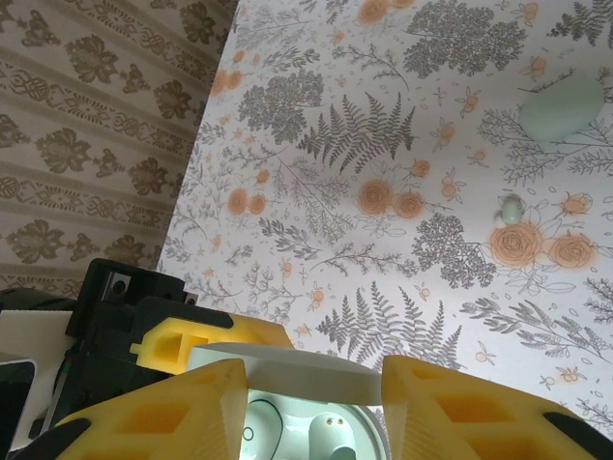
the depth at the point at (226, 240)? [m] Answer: It's about 0.547 metres away.
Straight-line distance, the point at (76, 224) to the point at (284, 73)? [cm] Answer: roughly 40.1 centimetres
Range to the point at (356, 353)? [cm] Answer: Maybe 40.0 centimetres.
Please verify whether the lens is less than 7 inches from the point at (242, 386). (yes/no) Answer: yes
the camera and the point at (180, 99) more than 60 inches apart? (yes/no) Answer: no
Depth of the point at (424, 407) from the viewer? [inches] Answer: It's about 2.6 inches away.
